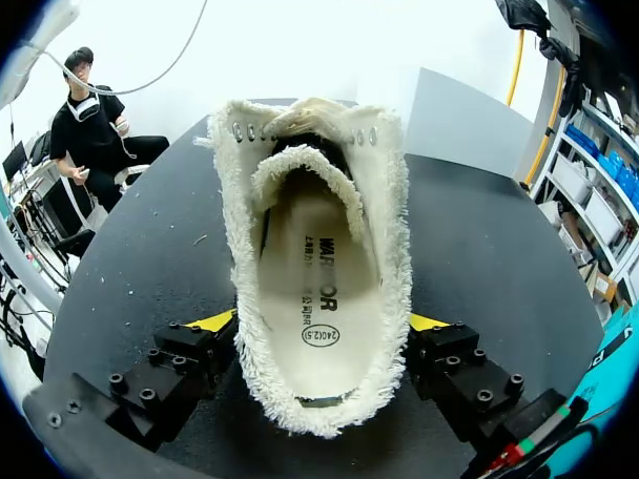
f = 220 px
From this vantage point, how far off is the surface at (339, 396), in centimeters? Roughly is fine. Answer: 7 centimeters
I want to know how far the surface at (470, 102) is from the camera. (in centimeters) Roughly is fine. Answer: 23 centimeters
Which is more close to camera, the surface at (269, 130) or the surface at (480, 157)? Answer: The surface at (269, 130)
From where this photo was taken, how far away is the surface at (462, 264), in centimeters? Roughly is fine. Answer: 16 centimeters
